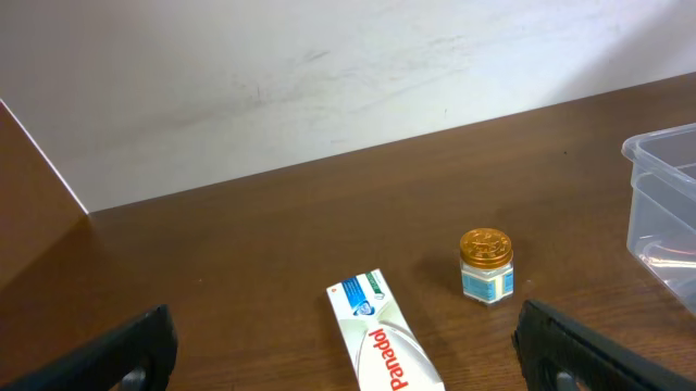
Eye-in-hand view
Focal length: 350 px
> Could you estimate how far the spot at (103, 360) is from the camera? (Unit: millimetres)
68 mm
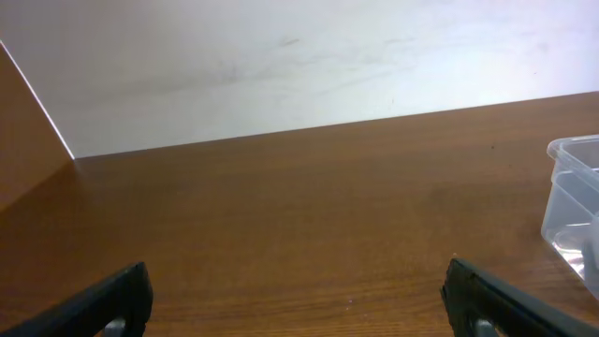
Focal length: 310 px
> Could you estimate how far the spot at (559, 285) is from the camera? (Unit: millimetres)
259 mm
